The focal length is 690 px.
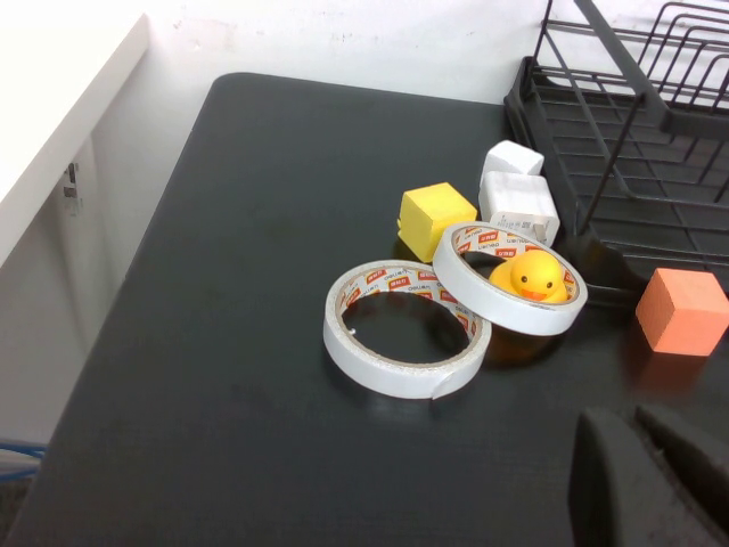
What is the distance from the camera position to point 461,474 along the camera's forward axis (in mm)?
326

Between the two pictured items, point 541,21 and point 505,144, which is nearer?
point 505,144

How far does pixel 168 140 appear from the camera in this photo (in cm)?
71.3

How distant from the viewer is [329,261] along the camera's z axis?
1.435 feet

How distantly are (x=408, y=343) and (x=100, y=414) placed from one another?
16.4 cm

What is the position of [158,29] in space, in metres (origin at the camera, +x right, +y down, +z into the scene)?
(-0.186, -0.240, 0.643)

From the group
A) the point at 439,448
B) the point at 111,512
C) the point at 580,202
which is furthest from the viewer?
the point at 580,202

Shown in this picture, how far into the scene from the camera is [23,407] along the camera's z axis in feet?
3.100

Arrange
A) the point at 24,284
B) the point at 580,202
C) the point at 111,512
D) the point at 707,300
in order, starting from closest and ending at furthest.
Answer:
the point at 111,512
the point at 707,300
the point at 580,202
the point at 24,284

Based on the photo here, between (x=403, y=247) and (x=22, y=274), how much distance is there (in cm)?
52.6

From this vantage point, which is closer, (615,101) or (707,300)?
(707,300)

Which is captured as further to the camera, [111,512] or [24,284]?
[24,284]

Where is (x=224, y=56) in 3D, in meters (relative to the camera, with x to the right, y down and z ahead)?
(-0.127, -0.219, 0.655)

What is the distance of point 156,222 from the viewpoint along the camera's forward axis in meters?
0.447

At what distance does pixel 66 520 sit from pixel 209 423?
0.073 meters

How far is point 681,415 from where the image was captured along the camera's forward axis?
0.376 m

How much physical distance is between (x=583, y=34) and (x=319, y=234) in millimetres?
345

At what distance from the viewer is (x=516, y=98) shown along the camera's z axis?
0.625 metres

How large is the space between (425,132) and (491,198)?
0.142m

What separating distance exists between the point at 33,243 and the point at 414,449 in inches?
22.94

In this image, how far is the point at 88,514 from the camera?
287mm

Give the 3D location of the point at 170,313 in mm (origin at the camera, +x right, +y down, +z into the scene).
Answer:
(-105, 14, 383)

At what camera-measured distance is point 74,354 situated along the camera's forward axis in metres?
0.870
